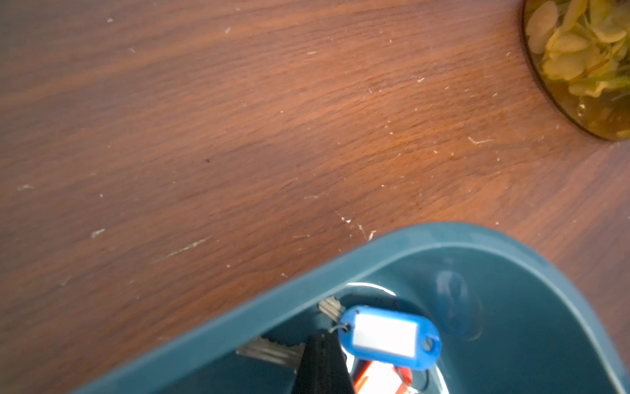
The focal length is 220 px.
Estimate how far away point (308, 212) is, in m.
0.112
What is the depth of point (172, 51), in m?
0.110
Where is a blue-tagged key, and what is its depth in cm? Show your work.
Pixel: (384, 335)
Endpoints: (345, 329), (441, 347)
Size in the image = √((441 - 345)² + (347 - 329)²) = 98 px
True size ≈ 4.1 cm
Distance = focal length × true size / size in the image = 220 × 4.1 / 98 = 9.2 cm
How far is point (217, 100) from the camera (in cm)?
11.1
